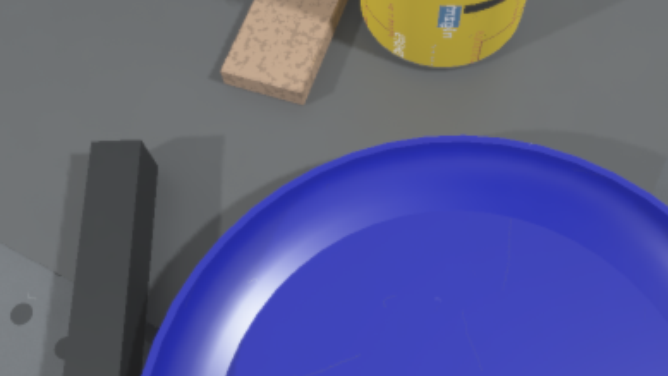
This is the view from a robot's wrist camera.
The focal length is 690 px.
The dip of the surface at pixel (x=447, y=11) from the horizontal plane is 90°.
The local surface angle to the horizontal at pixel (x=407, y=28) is 90°.
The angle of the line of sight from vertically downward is 26°.
